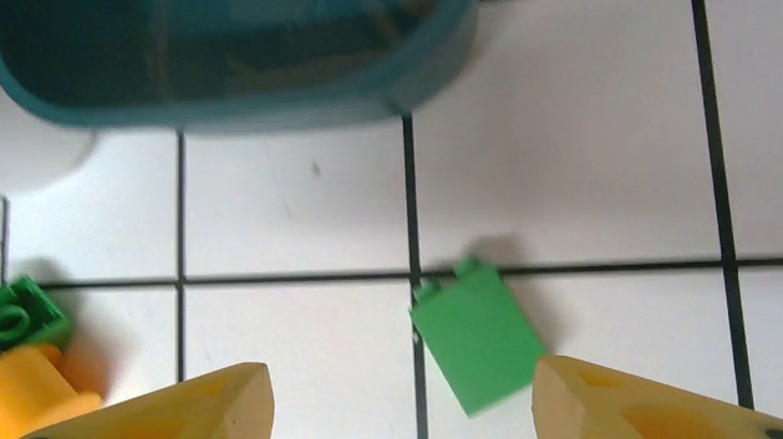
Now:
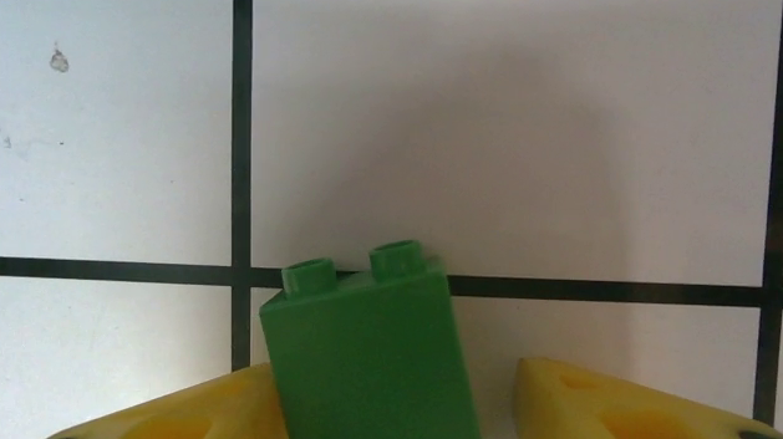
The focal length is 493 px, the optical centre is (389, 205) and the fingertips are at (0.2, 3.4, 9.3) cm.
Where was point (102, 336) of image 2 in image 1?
[342, 312]
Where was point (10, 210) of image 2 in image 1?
[293, 249]
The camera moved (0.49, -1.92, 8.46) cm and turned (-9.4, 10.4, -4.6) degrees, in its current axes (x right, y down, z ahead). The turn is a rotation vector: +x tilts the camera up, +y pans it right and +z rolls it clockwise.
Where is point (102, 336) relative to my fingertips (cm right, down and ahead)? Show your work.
In image 1: (342, 312)
Lens distortion: small
Without the rotation = (342, 312) rotated by (9.4, -10.4, 4.6) degrees = (246, 224)
Parallax in x = 246 − 102 = 144 px
Pixels from centre = 246 − 389 = -143 px
Depth = (focal length × move right − pixels from centre × move ahead) / parallax = (493 × 0.49 − (-143) × 8.46) / 144 = (241.57 − (-1209.78)) / 144 = 1451.35 / 144 = 10.1 cm
Right of the camera = (x − centre x) × depth / focal length = (102 − 389) × 10.1 / 493 = -5.9 cm
Down from the camera = (y − centre y) × depth / focal length = (336 − 205) × 10.1 / 493 = 2.7 cm
From the fingertips = (right, down, depth) − fingertips = (-5.9, 2.7, 10.1) − (0.2, 3.4, 9.3) = (-6.1, -0.7, 0.8) cm
Between the fingers? no
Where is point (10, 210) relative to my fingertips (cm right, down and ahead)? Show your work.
In image 1: (293, 249)
Lens distortion: small
Without the rotation = (293, 249) rotated by (9.4, -10.4, 4.6) degrees = (195, 156)
Parallax in x = 195 − 10 = 185 px
Pixels from centre = 195 − 389 = -194 px
Depth = (focal length × move right − pixels from centre × move ahead) / parallax = (493 × 0.49 − (-194) × 8.46) / 185 = (241.57 − (-1641.24)) / 185 = 1882.81 / 185 = 10.2 cm
Right of the camera = (x − centre x) × depth / focal length = (10 − 389) × 10.2 / 493 = -7.8 cm
Down from the camera = (y − centre y) × depth / focal length = (210 − 205) × 10.2 / 493 = 0.1 cm
From the fingertips = (right, down, depth) − fingertips = (-7.8, 0.1, 10.2) − (0.2, 3.4, 9.3) = (-8.0, -3.3, 0.9) cm
Between the fingers? no
